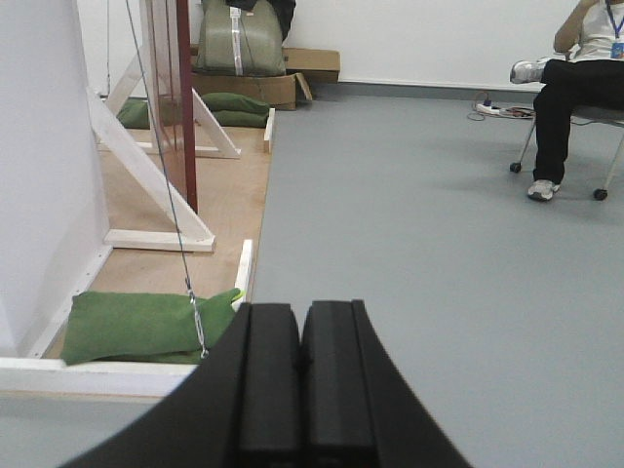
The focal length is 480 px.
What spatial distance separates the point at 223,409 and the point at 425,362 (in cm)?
140.0

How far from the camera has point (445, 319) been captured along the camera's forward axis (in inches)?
61.19

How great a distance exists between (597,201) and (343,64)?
7.322 ft

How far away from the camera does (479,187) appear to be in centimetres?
250.7

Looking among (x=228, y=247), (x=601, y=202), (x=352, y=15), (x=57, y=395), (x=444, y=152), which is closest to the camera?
(x=57, y=395)

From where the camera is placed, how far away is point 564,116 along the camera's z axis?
2318 mm

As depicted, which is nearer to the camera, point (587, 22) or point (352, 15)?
point (587, 22)

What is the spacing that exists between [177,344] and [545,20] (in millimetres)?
3853

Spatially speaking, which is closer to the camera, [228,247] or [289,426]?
[289,426]

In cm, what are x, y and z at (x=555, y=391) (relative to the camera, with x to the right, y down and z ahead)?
(68.1, 47.5, 131.1)

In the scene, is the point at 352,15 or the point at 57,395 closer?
the point at 57,395

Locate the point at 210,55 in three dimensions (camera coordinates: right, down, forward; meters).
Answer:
(-0.626, -1.096, 3.341)

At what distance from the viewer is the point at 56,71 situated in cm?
134.5

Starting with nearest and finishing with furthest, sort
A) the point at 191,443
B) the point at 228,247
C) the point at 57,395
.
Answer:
the point at 191,443
the point at 57,395
the point at 228,247

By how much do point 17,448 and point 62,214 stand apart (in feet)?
2.070

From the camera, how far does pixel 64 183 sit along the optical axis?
4.716ft

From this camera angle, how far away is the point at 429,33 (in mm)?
3835

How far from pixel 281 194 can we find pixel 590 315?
132.7 centimetres

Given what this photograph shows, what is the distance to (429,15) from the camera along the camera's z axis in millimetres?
3765

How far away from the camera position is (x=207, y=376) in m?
0.098

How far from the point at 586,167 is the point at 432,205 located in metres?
1.207

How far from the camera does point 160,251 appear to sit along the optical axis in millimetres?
1781

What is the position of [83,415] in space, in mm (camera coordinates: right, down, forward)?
(-515, 477, 1155)
